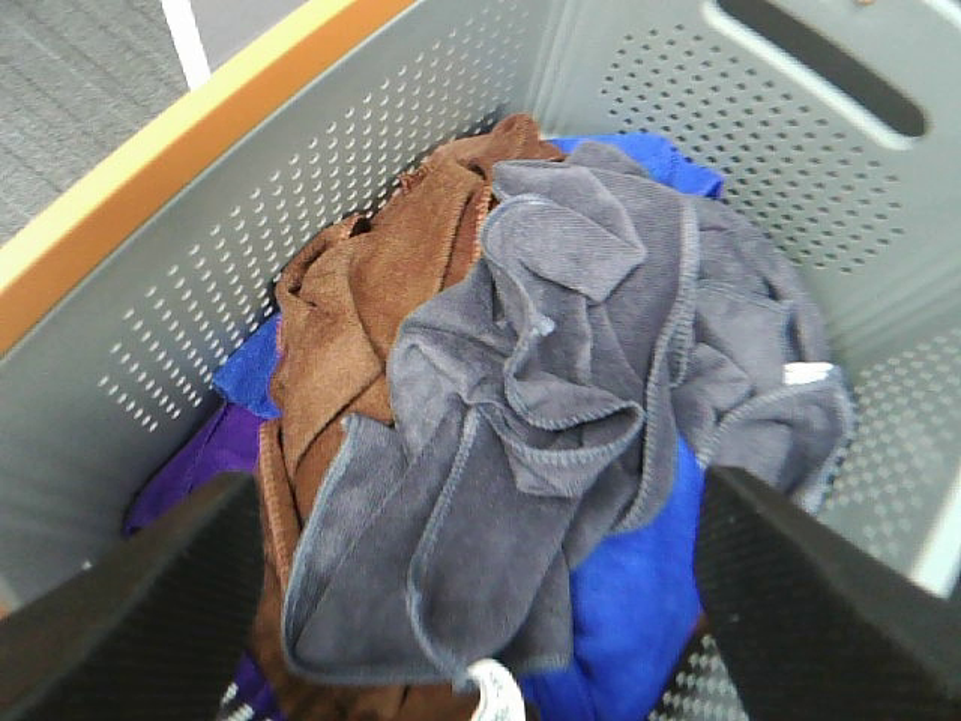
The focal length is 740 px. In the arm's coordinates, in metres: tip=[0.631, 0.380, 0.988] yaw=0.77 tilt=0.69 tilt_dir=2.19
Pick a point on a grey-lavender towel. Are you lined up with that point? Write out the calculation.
Grey-lavender towel: at (584, 407)
Going straight down, the gripper lands at: (412, 551)
Gap right in the image ≈ 0.073 m
Gap up in the image ≈ 0.059 m
Image right, in the arm's axes = (cos(yaw), sin(yaw)) = (cos(0.77), sin(0.77)) = (0.718, 0.696)
Image up, in the arm's axes = (-sin(yaw), cos(yaw)) = (-0.696, 0.718)
Move = gap right × image right + gap up × image up = 0.073 × (0.718, 0.696) + 0.059 × (-0.696, 0.718) = (0.011, 0.093) m
New position = tip + move = (0.631, 0.380) + (0.011, 0.093) = (0.642, 0.473) m
Distance to move = √(0.011² + 0.093²) = 0.094 m
Lined up (within 0.02 m)? 0.094 ≥ 0.02, so no
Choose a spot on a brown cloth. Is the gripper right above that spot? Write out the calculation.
Brown cloth: at (361, 316)
Going straight down, the gripper lands at: (412, 551)
Gap right in the image ≈ -0.024 m
Gap up in the image ≈ 0.101 m
Image right, in the arm's axes = (cos(yaw), sin(yaw)) = (cos(0.77), sin(0.77)) = (0.718, 0.696)
Image up, in the arm's axes = (-sin(yaw), cos(yaw)) = (-0.696, 0.718)
Move = gap right × image right + gap up × image up = -0.024 × (0.718, 0.696) + 0.101 × (-0.696, 0.718) = (-0.088, 0.056) m
New position = tip + move = (0.631, 0.380) + (-0.088, 0.056) = (0.543, 0.436) m
Distance to move = √((-0.088)² + 0.056²) = 0.104 m
Lined up (within 0.02 m)? 0.104 ≥ 0.02, so no
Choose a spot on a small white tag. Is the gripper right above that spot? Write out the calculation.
Small white tag: at (810, 373)
Going straight down, the gripper lands at: (412, 551)
Gap right in the image ≈ 0.193 m
Gap up in the image ≈ 0.087 m
Image right, in the arm's axes = (cos(yaw), sin(yaw)) = (cos(0.77), sin(0.77)) = (0.718, 0.696)
Image up, in the arm's axes = (-sin(yaw), cos(yaw)) = (-0.696, 0.718)
Move = gap right × image right + gap up × image up = 0.193 × (0.718, 0.696) + 0.087 × (-0.696, 0.718) = (0.078, 0.197) m
New position = tip + move = (0.631, 0.380) + (0.078, 0.197) = (0.709, 0.577) m
Distance to move = √(0.078² + 0.197²) = 0.212 m
Lined up (within 0.02 m)? 0.212 ≥ 0.02, so no
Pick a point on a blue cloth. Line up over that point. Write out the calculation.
Blue cloth: at (631, 616)
Going straight down, the gripper lands at: (412, 551)
Gap right in the image ≈ 0.089 m
Gap up in the image ≈ -0.023 m
Image right, in the arm's axes = (cos(yaw), sin(yaw)) = (cos(0.77), sin(0.77)) = (0.718, 0.696)
Image up, in the arm's axes = (-sin(yaw), cos(yaw)) = (-0.696, 0.718)
Move = gap right × image right + gap up × image up = 0.089 × (0.718, 0.696) + (-0.023) × (-0.696, 0.718) = (0.080, 0.045) m
New position = tip + move = (0.631, 0.380) + (0.080, 0.045) = (0.711, 0.425) m
Distance to move = √(0.080² + 0.045²) = 0.092 m
Already lined up (within 0.02 m)? 0.092 ≥ 0.02, so no
